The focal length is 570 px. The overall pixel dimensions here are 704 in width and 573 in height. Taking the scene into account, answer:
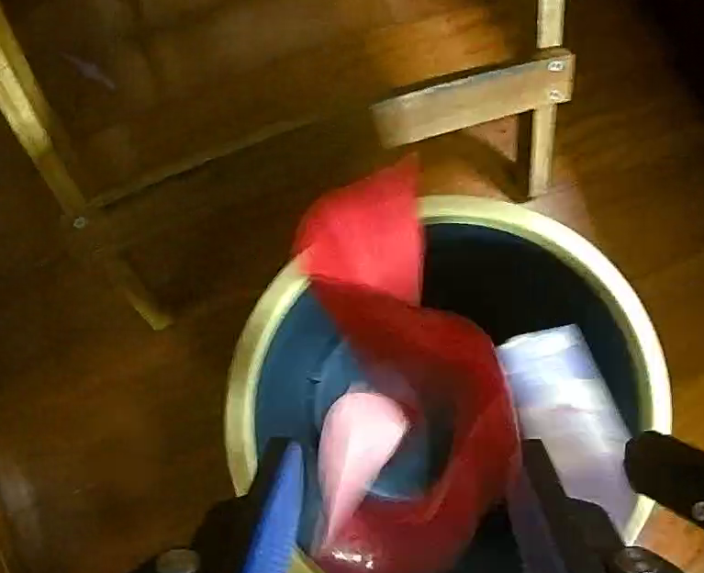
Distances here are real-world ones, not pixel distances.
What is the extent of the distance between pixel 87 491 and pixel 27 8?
623 millimetres

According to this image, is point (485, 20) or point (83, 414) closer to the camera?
point (83, 414)

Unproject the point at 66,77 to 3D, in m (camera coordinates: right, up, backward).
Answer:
(-0.352, 0.256, -0.598)

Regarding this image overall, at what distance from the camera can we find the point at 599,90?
0.59 m

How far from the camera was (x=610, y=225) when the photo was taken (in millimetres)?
560

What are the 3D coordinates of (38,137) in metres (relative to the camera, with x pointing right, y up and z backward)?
(-0.216, 0.103, -0.338)

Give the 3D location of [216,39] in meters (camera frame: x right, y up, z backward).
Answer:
(-0.161, 0.285, -0.603)

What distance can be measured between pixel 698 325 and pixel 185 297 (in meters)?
0.54

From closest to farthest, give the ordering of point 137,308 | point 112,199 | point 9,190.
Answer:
point 112,199
point 137,308
point 9,190

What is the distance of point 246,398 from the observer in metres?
0.28

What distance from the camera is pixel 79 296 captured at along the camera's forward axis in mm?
539

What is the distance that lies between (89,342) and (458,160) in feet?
1.38

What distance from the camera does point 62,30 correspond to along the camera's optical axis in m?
0.61

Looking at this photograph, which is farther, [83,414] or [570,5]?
[570,5]

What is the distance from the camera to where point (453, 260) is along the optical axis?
1.203 feet

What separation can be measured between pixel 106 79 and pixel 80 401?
36.6 cm

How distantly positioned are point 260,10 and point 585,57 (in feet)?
1.27

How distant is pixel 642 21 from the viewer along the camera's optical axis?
0.61 metres

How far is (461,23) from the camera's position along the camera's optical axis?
0.61m

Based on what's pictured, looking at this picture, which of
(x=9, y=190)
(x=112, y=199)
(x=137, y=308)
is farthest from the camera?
(x=9, y=190)

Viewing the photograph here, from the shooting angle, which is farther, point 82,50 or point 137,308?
point 82,50

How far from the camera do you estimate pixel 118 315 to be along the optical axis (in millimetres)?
536

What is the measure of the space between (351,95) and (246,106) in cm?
11.3
